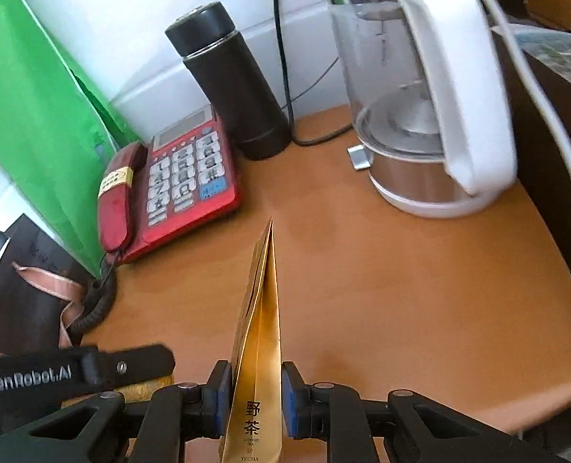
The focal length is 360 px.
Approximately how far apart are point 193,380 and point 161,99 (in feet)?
1.35

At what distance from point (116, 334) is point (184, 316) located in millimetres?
89

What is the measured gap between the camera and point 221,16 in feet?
1.06

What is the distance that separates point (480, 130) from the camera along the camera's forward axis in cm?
15.4

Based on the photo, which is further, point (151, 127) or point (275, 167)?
point (151, 127)

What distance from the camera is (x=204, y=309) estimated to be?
0.30 m

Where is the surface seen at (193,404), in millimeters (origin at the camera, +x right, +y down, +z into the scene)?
(-25, 47, 88)

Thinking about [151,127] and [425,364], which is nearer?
[425,364]

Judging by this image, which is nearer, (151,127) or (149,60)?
(149,60)

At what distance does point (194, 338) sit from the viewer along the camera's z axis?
285mm

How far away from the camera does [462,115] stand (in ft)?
0.51

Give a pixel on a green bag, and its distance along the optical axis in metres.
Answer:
(13, 91), 0.386 metres

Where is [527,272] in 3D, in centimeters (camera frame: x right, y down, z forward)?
(16.9, 2.2, 20.8)

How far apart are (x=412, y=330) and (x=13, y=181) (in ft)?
2.40

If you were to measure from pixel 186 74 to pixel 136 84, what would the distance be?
8.1cm

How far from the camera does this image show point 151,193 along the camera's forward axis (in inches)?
15.64

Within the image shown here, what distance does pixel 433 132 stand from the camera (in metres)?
0.24

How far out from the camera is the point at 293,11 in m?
0.40
